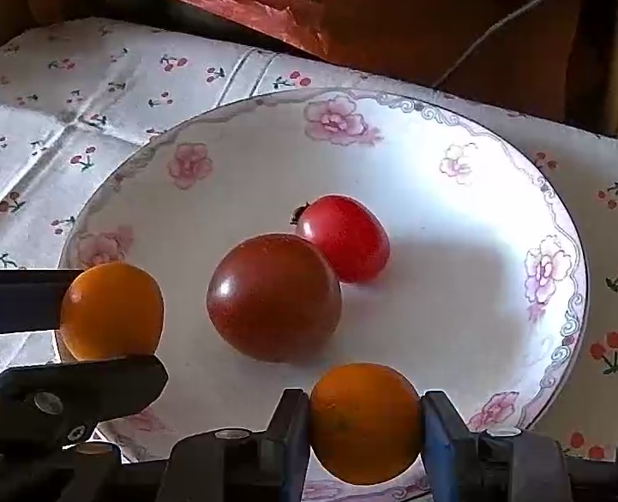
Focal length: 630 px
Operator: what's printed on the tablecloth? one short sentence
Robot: It has small red cherries printed on a white background.
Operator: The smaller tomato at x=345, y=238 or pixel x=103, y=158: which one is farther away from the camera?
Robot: Pixel x=103, y=158 is further.
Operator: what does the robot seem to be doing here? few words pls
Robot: handling small tomatoes over a plate
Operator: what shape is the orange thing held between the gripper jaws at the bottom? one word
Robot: round
